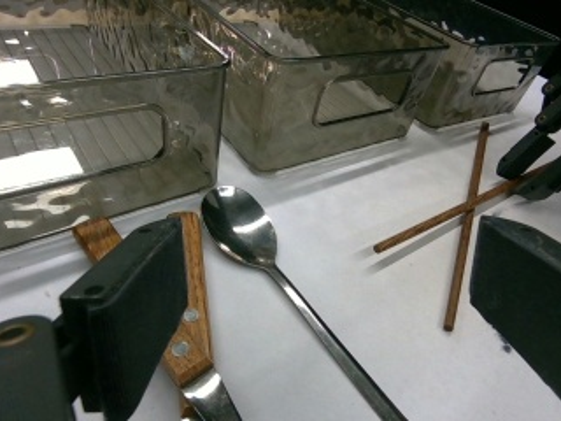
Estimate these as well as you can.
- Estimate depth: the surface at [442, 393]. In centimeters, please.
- Roughly 15.6 centimeters from the viewpoint.
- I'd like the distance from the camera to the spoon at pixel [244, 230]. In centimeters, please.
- Roughly 19.8 centimeters.
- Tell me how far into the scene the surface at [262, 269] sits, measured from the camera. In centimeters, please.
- Looks like 19.1 centimeters.
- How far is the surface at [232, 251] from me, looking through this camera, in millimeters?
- Looks like 190 millimeters.
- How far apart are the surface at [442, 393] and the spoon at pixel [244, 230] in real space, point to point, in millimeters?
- It's about 117 millimeters.
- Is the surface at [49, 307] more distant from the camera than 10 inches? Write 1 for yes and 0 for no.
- 0
